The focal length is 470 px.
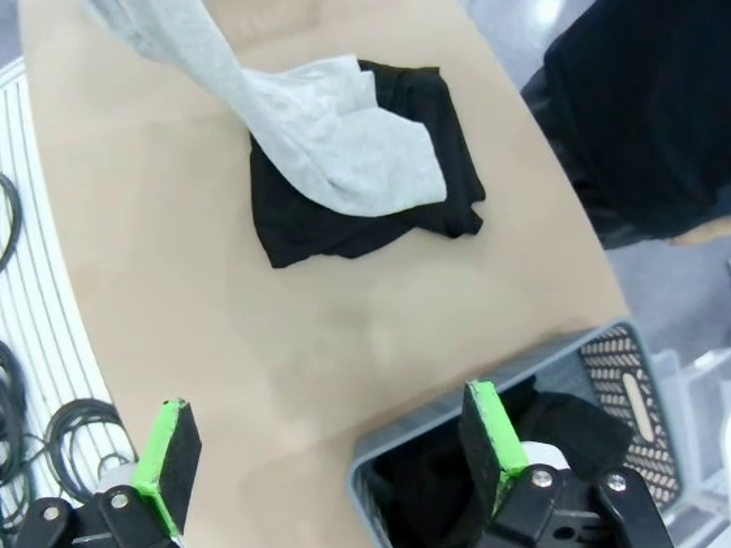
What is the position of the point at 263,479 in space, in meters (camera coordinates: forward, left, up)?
(0.470, 0.108, -0.221)

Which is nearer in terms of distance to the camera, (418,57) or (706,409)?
(418,57)

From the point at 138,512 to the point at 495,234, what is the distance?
1.625 ft

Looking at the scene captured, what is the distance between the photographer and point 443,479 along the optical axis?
1.239 feet

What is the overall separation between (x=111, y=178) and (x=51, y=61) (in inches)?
9.31

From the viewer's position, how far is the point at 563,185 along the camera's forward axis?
54.7 centimetres

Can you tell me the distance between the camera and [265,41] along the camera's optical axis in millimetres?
543

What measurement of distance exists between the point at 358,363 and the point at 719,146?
48.3cm

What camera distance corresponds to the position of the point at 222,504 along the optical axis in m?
0.46

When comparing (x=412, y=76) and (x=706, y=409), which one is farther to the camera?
(x=706, y=409)

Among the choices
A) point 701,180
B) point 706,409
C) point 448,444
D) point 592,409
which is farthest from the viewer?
point 706,409

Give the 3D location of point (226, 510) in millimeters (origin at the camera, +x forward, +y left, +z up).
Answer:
(461, 152, -260)

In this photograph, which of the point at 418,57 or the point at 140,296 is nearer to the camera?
the point at 140,296

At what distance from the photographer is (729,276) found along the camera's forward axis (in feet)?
4.99

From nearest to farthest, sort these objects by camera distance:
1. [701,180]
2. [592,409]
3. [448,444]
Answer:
1. [592,409]
2. [448,444]
3. [701,180]

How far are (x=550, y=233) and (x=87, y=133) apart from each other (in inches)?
22.99

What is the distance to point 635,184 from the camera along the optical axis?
1.921 feet

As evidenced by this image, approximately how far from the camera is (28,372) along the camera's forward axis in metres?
0.60

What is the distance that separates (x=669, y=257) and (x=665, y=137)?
1.26m

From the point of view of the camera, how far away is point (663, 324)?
4.787 ft

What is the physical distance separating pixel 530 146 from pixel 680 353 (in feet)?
4.52

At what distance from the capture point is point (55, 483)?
569 millimetres

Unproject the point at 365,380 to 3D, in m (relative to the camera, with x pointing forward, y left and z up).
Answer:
(0.494, 0.000, -0.113)
